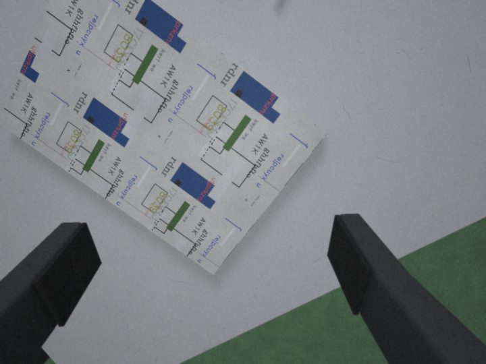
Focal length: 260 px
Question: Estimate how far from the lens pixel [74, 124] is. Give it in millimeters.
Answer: 174 millimeters.

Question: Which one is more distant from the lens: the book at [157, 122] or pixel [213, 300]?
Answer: Pixel [213, 300].

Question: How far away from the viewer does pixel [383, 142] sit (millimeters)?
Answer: 166 millimeters.

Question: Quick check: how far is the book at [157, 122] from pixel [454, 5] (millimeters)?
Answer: 188 millimeters.

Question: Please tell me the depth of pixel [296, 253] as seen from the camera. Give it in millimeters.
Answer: 188 millimeters.

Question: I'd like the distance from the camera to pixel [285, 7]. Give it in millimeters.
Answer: 154 millimeters.

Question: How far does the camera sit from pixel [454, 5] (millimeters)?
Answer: 146 millimeters.

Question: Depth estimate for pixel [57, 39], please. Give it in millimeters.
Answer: 163 millimeters.

